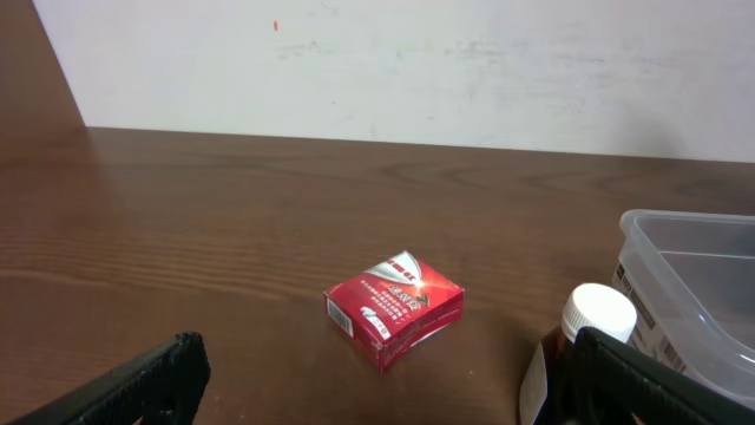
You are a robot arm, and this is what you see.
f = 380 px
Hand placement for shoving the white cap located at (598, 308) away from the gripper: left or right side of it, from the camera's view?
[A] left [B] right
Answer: [A]
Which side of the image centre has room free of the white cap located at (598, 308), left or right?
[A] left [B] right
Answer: [A]
